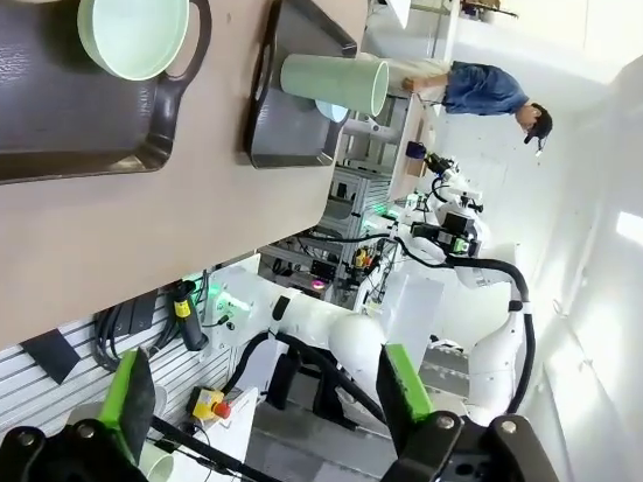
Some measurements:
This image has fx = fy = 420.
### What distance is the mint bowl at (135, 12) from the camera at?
approximately 30.2 centimetres

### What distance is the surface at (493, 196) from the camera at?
approximately 458.1 centimetres

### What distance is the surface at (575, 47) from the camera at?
approximately 323.6 centimetres

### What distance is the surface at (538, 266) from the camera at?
approximately 451.4 centimetres

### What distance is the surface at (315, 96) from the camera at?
approximately 64.1 centimetres

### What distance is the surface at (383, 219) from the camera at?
approximately 271.9 centimetres

